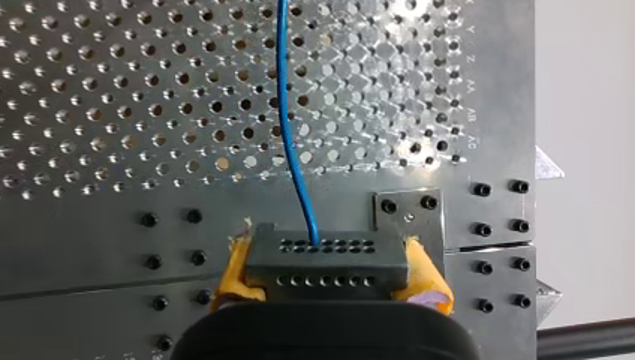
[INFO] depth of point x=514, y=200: 34.2 centimetres
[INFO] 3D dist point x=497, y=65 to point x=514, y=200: 10.1 centimetres
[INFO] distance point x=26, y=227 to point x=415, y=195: 27.2 centimetres
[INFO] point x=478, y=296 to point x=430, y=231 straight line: 6.7 centimetres
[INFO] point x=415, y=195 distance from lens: 32.9 centimetres
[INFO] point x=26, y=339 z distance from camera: 31.8 centimetres
